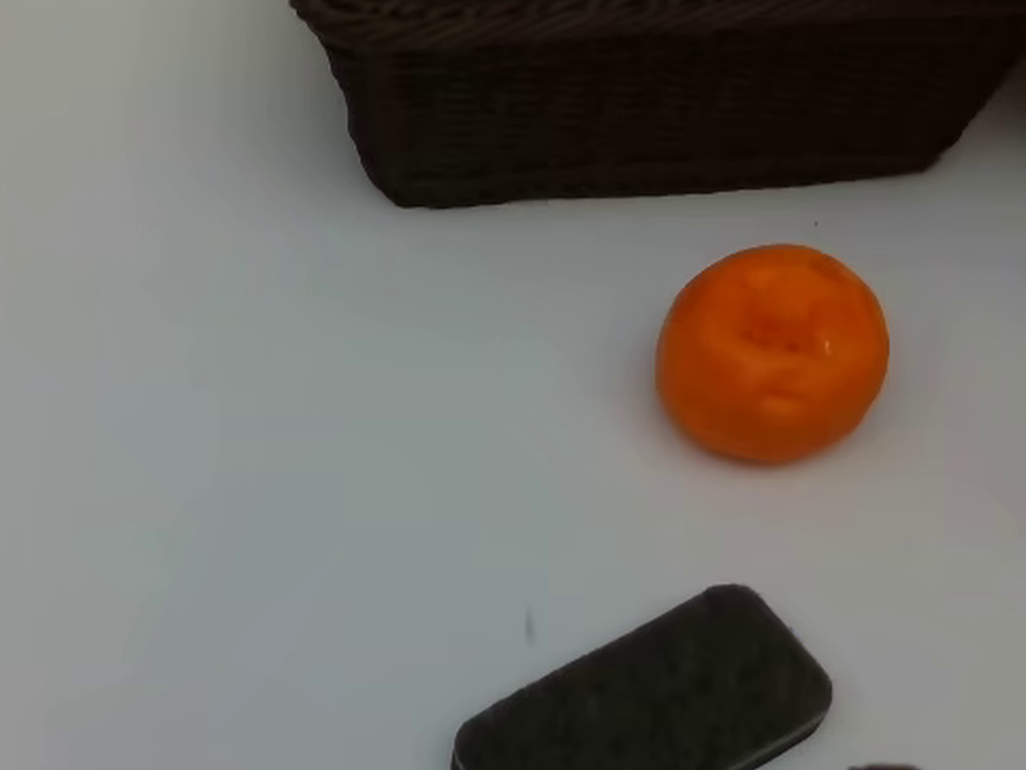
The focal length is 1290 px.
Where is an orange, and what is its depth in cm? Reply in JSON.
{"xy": [773, 353], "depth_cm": 42.0}
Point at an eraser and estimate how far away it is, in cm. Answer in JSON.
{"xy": [645, 726], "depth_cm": 37.9}
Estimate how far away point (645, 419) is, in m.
0.46
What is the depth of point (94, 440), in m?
0.46
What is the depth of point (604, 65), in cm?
45.6
